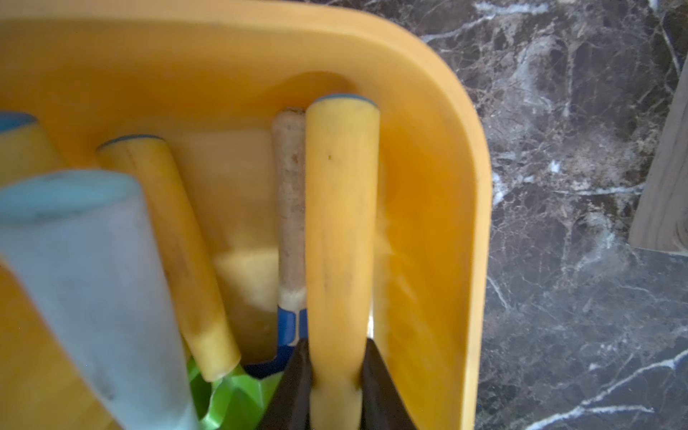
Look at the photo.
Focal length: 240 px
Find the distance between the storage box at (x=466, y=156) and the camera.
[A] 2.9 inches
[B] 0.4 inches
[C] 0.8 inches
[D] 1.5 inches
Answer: [A]
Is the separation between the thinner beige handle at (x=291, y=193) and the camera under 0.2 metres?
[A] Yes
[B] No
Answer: [A]
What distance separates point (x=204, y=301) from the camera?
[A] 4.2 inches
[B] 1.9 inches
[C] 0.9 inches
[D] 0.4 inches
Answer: [A]
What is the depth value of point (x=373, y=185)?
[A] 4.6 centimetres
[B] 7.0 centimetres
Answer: [B]
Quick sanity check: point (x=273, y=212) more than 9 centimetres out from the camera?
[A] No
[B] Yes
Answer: [B]
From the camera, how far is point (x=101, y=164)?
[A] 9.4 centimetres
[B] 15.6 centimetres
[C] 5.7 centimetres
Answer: [A]
